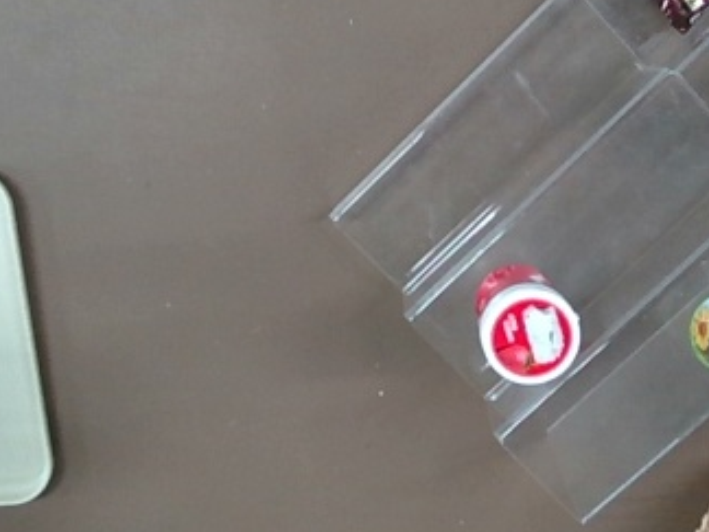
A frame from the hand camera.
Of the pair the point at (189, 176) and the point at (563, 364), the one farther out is the point at (189, 176).
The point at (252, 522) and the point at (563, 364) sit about 342 mm from each other.
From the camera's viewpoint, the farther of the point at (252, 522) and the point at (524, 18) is the point at (252, 522).
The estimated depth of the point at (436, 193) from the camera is 614 mm.
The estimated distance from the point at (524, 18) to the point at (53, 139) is 340 mm.
